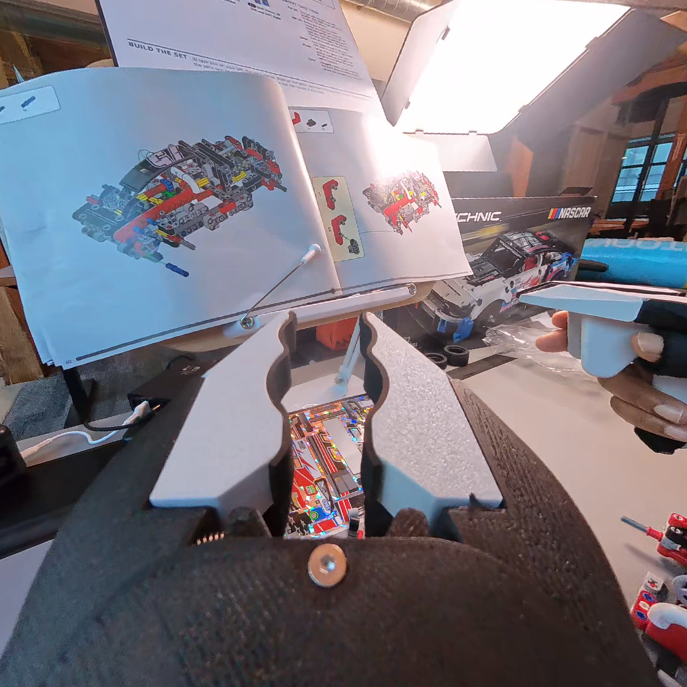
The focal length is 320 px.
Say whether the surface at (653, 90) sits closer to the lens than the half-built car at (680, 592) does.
no
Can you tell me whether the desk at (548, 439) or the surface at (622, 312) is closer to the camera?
the surface at (622, 312)
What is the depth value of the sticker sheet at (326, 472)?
32.0 cm
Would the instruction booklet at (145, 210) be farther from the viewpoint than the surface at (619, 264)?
no
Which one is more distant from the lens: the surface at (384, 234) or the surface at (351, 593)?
the surface at (384, 234)
